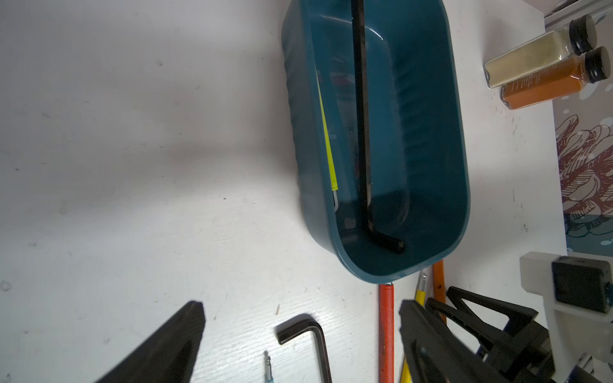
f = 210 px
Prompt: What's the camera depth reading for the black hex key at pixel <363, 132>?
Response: About 0.212 m

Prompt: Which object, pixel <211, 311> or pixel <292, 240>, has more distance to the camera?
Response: Pixel <292, 240>

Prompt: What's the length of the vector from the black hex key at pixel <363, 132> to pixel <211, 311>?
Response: About 0.198 m

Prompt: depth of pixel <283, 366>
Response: About 0.188 m

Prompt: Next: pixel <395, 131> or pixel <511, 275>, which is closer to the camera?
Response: Pixel <395, 131>

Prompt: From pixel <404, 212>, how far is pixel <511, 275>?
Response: About 0.292 m

